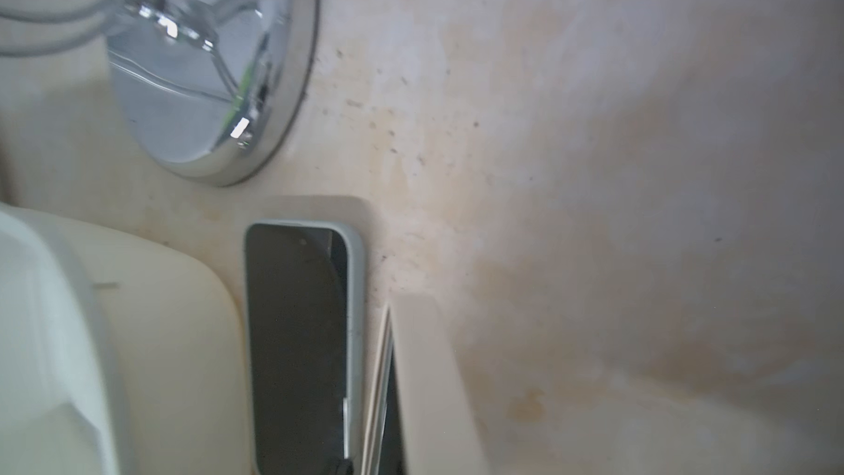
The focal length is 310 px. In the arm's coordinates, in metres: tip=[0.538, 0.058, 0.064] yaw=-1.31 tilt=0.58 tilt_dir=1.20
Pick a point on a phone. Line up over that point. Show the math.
Phone: pixel (303, 257)
Going straight down, the gripper lands at: (446, 391)
Gap right in the picture ≈ -0.072 m
Gap up in the picture ≈ 0.052 m
Picture right, in the arm's axes = (cos(yaw), sin(yaw)) = (cos(-1.31), sin(-1.31)) = (0.258, -0.966)
Picture up, in the arm's axes = (-sin(yaw), cos(yaw)) = (0.966, 0.258)
Move = gap right × picture right + gap up × picture up = -0.072 × (0.258, -0.966) + 0.052 × (0.966, 0.258) = (0.032, 0.083) m
New position = tip + move = (0.538, 0.058) + (0.032, 0.083) = (0.570, 0.141) m
Length of the move = √(0.032² + 0.083²) = 0.089 m
Already lined up (within 0.02 m)? 0.089 ≥ 0.02, so no
